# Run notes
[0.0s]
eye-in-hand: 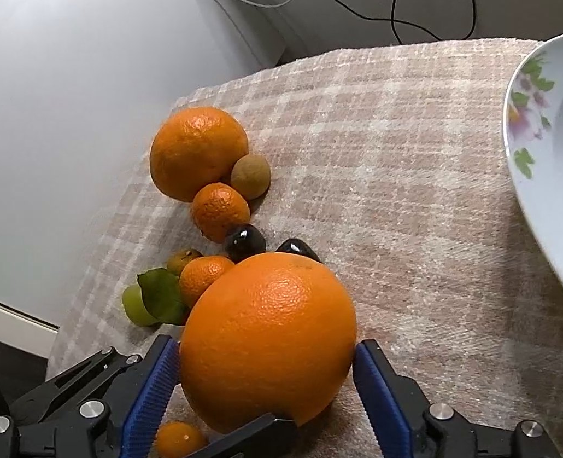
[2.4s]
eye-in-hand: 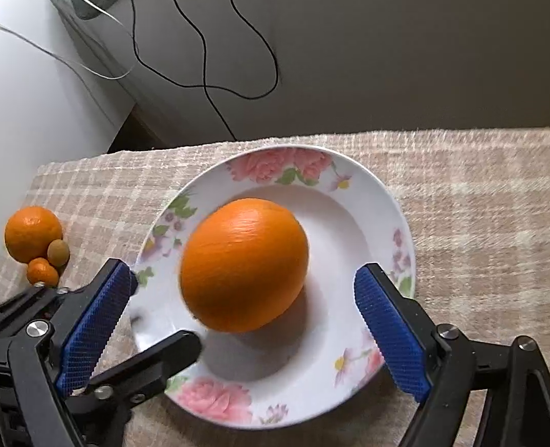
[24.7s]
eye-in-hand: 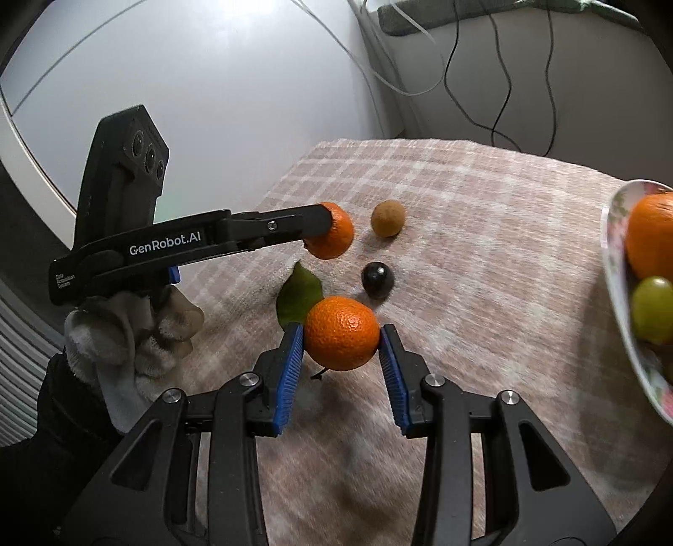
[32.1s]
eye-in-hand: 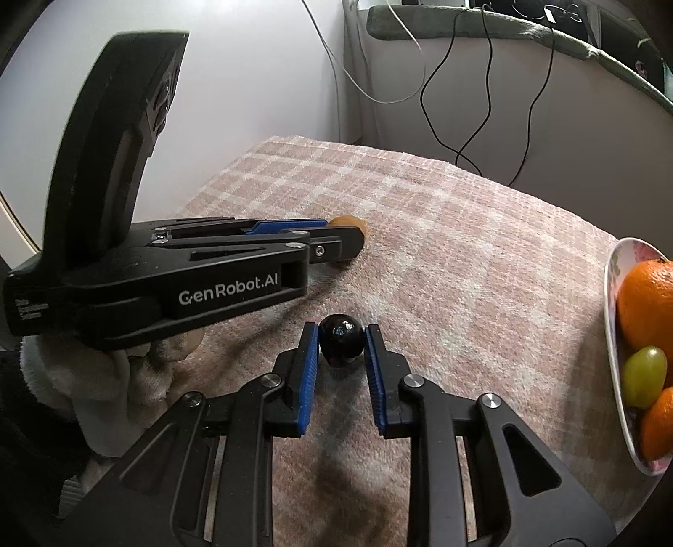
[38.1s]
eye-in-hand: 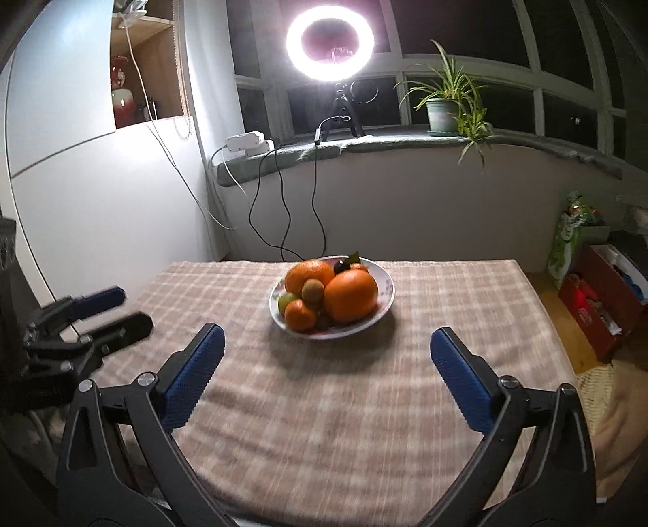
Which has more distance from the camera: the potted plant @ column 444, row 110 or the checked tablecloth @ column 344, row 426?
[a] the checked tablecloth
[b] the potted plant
[b]

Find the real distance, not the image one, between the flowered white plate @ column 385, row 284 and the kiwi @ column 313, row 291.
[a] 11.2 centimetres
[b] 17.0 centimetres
[a]

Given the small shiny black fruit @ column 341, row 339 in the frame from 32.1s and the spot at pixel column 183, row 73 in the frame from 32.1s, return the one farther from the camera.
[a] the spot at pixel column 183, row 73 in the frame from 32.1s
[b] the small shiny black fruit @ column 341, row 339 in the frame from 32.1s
[a]

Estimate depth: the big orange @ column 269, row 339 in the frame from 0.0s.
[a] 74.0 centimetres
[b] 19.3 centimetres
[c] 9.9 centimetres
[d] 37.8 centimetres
[c]

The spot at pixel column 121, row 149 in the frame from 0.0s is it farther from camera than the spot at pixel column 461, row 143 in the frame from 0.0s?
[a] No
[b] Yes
[b]

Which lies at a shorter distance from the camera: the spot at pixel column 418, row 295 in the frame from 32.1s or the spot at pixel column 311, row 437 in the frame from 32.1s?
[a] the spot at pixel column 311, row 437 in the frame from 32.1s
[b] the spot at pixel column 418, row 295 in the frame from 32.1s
[a]

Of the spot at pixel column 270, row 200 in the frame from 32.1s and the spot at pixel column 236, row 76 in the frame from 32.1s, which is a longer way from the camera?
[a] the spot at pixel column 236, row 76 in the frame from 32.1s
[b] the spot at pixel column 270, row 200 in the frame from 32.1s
[a]

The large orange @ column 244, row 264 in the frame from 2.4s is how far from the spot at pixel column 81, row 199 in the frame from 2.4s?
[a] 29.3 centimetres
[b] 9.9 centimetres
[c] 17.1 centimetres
[a]

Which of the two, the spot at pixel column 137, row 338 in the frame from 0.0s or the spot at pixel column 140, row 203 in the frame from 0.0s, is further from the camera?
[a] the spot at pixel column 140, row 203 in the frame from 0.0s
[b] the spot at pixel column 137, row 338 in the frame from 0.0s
[a]

